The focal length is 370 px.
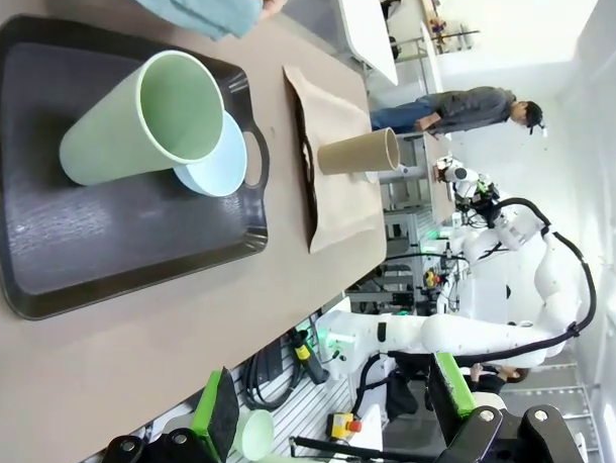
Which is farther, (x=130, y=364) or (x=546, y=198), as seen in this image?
(x=546, y=198)

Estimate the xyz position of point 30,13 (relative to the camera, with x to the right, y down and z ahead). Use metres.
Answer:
(-0.284, -0.225, 0.249)

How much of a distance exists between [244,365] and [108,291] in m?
0.47

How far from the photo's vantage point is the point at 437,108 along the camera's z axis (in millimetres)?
2562

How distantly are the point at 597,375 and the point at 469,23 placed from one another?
456.9 cm

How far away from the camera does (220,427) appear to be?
0.10 meters

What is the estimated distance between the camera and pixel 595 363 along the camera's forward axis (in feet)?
10.88

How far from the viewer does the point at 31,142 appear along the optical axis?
269 millimetres

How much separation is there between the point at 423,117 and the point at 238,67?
2.42 meters

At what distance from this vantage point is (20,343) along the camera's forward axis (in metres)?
0.25

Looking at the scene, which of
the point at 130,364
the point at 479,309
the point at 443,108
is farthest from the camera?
the point at 443,108

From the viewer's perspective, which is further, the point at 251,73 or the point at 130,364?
the point at 251,73

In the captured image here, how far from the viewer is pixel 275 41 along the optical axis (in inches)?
26.02

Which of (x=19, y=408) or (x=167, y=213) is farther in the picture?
(x=167, y=213)

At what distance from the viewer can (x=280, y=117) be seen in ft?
2.18

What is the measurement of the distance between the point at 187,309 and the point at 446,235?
2398mm

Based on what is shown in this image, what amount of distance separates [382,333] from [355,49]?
91.3 cm

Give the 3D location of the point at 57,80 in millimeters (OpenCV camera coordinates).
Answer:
(-253, -154, 289)

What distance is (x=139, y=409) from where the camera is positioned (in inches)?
14.09

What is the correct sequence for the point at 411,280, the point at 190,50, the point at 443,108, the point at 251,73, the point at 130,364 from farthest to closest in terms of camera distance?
the point at 411,280
the point at 443,108
the point at 251,73
the point at 190,50
the point at 130,364

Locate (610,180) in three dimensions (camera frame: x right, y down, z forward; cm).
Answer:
(346.4, -60.1, 316.7)

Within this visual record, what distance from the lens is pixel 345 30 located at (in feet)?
3.60

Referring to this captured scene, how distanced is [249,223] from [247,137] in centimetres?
14.2
